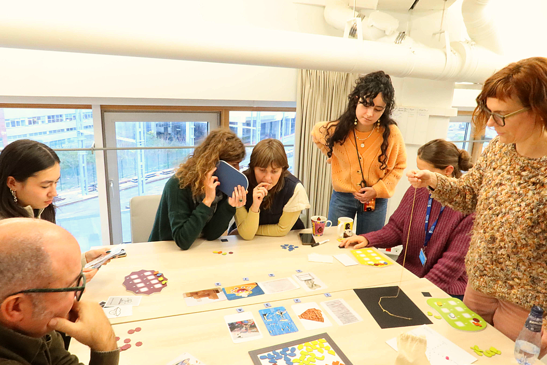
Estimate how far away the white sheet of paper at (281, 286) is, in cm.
158.7
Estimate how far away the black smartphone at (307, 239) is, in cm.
209.4
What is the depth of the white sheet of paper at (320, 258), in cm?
186.9
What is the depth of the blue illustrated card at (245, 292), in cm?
153.1
